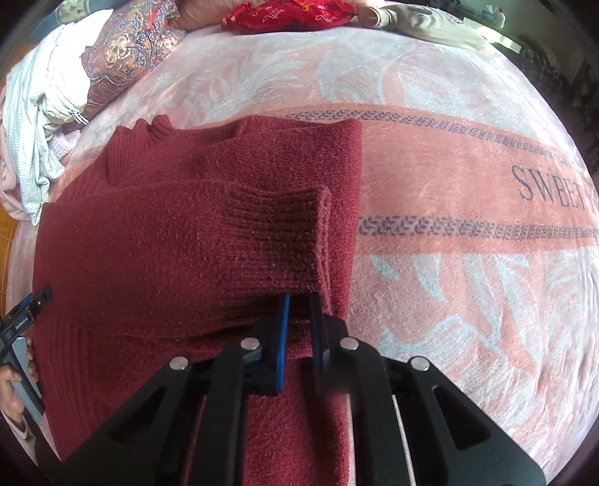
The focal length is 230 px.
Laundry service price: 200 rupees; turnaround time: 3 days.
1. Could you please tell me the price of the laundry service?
200 rupees
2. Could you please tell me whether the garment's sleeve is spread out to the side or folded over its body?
Folded over its body
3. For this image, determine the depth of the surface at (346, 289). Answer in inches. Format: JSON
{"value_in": 4.7}
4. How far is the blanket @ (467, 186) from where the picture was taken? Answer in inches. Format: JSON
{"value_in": 5.8}
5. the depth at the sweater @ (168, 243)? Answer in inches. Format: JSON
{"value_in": 5.1}
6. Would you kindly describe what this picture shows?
A dark red knitted sweater lies partly folded on a bed with a pink and white patterned cover, with black gripper jaws reaching in from the bottom and another gripper held by a hand at the left.
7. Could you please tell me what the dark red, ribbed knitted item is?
A sweater
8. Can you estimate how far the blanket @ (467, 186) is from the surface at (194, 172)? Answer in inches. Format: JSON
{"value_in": 8.7}
